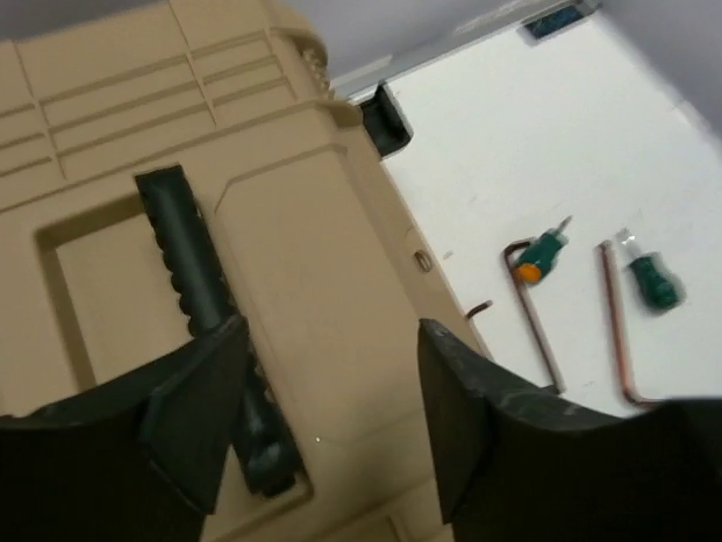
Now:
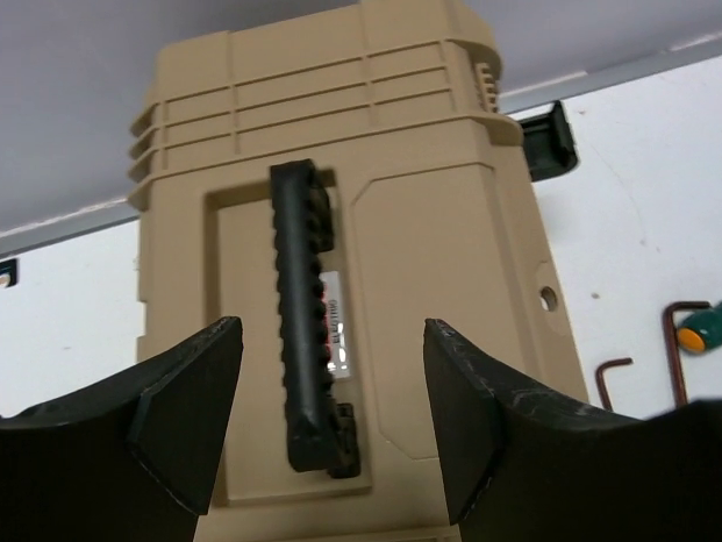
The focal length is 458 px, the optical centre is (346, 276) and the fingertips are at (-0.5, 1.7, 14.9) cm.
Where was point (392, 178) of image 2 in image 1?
[250, 177]
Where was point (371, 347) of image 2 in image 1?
[273, 347]
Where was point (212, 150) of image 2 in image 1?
[32, 180]
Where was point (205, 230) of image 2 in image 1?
[44, 273]
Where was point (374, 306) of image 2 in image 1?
[268, 309]
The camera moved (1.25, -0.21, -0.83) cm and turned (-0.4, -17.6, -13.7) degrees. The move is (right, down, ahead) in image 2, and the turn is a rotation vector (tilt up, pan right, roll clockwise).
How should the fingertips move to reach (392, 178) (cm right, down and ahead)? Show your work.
In image 1: (250, 177)
Lens distortion: small
With the camera's turn undone = (250, 177) rotated by (0.4, 17.6, 13.7) degrees = (417, 172)
Parallax in x = 417 - 392 = 25 px
Pixels from centre = 417 - 346 = 71 px
Depth = (focal length * move right - pixels from centre * move ahead) / parallax = (458 * 1.25 - 71 * (-0.83)) / 25 = (572.5 - (-58.93)) / 25 = 631.43 / 25 = 25.3 cm
Right of the camera = (x - centre x) * depth / focal length = (392 - 346) * 25.3 / 458 = 2.5 cm
Down from the camera = (y - centre y) * depth / focal length = (178 - 276) * 25.3 / 458 = -5.4 cm
From the fingertips = (right, down, depth) - fingertips = (2.5, -5.4, 25.3) - (-0.5, 1.7, 14.9) = (3.0, -7.1, 10.4) cm
Between the fingers? no
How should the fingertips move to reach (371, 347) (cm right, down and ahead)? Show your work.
In image 1: (273, 347)
Lens distortion: small
With the camera's turn undone = (273, 347) rotated by (0.4, 17.6, 13.7) degrees = (399, 341)
Parallax in x = 399 - 371 = 28 px
Pixels from centre = 399 - 346 = 53 px
Depth = (focal length * move right - pixels from centre * move ahead) / parallax = (458 * 1.25 - 53 * (-0.83)) / 28 = (572.5 - (-43.99)) / 28 = 616.49 / 28 = 22.0 cm
Right of the camera = (x - centre x) * depth / focal length = (371 - 346) * 22.0 / 458 = 1.2 cm
Down from the camera = (y - centre y) * depth / focal length = (347 - 276) * 22.0 / 458 = 3.4 cm
From the fingertips = (right, down, depth) - fingertips = (1.2, 3.4, 22.0) - (-0.5, 1.7, 14.9) = (1.7, 1.7, 7.1) cm
Between the fingers? no
